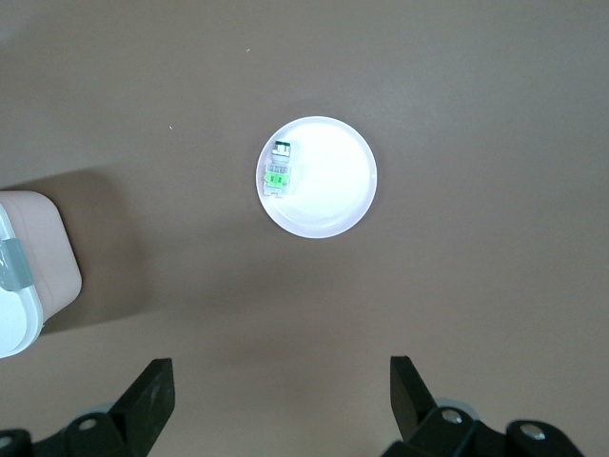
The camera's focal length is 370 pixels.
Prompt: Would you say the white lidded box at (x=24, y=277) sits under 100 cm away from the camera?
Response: yes

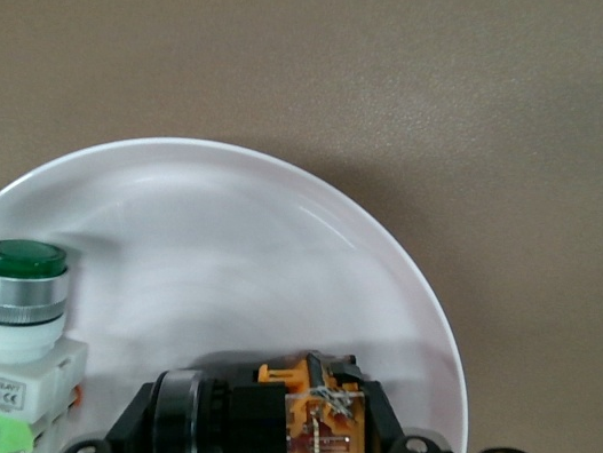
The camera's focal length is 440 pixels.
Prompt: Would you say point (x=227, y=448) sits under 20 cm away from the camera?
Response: yes

